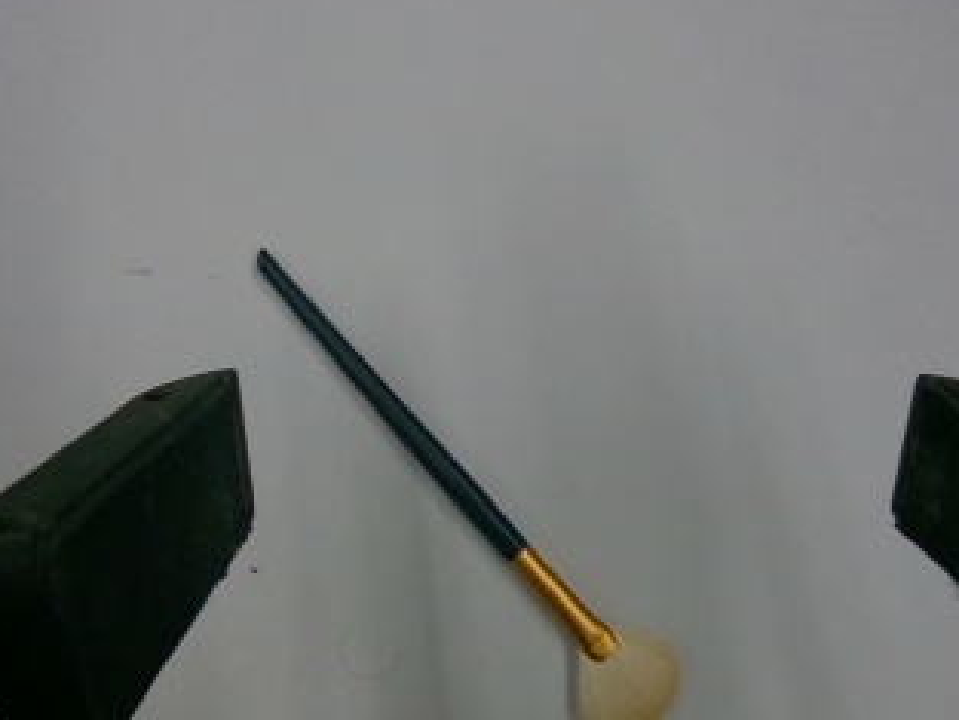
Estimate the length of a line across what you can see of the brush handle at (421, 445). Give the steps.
Real span ≈ 10.6 cm
Edges: (258, 263), (519, 553)
Span in pixels = √((519 − 258)² + (553 − 263)²) = 390 px
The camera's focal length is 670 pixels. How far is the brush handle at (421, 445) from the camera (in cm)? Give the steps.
Distance from the camera = focal length × real span ÷ span in pixels = 670 × 10.6 ÷ 390 = 18.2 cm
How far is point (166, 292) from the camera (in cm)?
17.8
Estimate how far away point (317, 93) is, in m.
0.20
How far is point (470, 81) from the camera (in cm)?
21.9
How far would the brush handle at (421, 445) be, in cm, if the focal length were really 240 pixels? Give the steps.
Distance from the camera = focal length × real span ÷ span in pixels = 240 × 10.6 ÷ 390 = 6.5 cm
